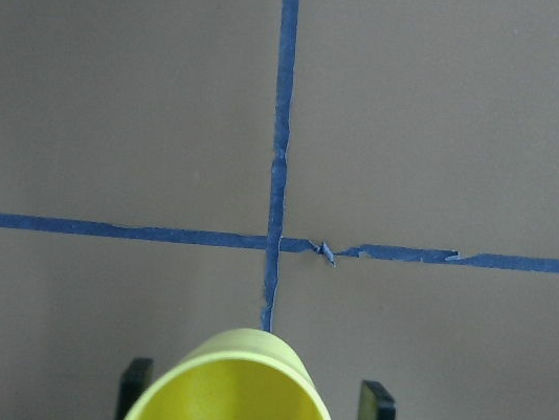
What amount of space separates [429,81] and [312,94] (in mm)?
74

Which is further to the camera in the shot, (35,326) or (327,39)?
(35,326)

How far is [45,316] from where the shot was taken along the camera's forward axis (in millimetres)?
346

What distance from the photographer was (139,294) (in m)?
0.341

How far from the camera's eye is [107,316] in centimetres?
34.5

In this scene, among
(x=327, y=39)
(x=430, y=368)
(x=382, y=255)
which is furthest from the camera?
(x=430, y=368)

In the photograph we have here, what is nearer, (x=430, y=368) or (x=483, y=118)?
(x=483, y=118)

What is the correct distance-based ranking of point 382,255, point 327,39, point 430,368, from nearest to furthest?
point 327,39 < point 382,255 < point 430,368

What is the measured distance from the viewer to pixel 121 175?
31.9 centimetres

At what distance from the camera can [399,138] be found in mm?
310

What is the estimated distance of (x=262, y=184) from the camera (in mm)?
319

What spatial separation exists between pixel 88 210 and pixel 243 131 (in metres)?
0.117

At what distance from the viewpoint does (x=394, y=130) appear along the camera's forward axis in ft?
1.013

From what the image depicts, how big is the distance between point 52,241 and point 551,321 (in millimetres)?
350

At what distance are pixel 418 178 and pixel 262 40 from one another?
0.134 metres

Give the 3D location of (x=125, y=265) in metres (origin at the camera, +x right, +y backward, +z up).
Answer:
(-0.106, -0.335, -0.038)

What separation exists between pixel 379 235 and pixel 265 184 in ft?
0.276

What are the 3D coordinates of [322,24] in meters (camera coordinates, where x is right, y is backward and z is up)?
(0.027, -0.293, 0.114)

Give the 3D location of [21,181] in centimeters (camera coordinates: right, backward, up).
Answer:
(-17.1, -32.1, 1.9)

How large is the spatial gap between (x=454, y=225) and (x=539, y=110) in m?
0.090

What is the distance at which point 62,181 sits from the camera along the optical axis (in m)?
0.321

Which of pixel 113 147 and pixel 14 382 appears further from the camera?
pixel 14 382

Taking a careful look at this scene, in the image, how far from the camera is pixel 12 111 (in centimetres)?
31.0
